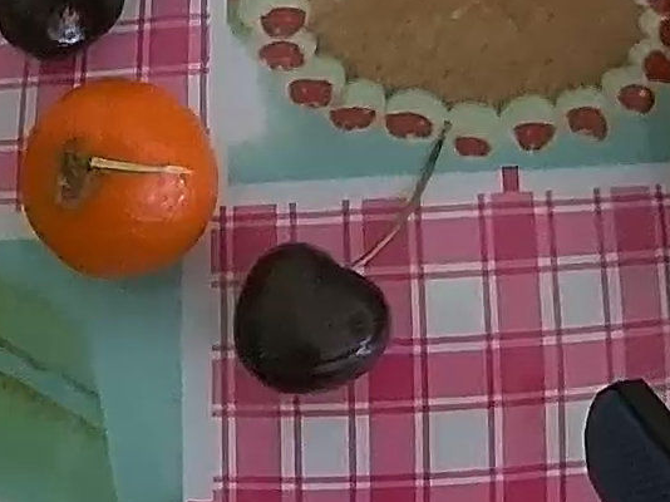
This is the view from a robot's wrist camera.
- Give your best guess for how wide the dark heart-shaped cherry at pixel 310,324 is.
- roughly 0.026 m
